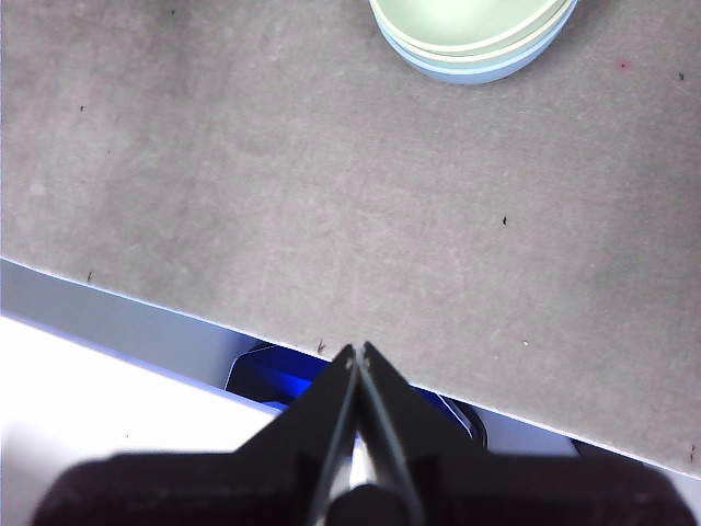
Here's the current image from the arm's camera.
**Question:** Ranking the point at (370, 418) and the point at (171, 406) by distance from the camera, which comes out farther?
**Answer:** I think the point at (171, 406).

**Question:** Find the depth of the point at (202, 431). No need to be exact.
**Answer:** Approximately 0.39 m.

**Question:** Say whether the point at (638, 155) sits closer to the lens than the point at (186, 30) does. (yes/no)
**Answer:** yes

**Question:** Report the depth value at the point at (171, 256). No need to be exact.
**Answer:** Around 0.41 m.

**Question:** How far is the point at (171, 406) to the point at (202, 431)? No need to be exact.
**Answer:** roughly 0.03 m

